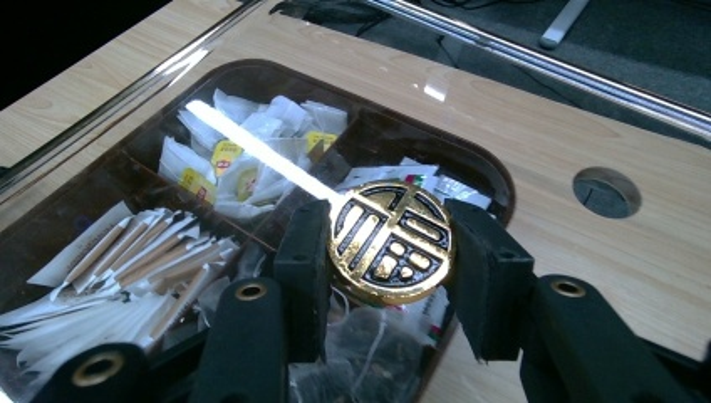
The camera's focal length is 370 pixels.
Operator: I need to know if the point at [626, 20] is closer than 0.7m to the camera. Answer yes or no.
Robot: No
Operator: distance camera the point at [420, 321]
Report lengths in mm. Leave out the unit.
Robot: 194
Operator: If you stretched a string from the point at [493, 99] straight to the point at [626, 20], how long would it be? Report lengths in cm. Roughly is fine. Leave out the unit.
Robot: 161
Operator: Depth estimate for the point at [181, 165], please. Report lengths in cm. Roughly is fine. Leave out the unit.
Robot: 26
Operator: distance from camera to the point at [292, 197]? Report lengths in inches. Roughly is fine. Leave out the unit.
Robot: 10
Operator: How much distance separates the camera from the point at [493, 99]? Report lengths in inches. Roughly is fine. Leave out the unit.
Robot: 14
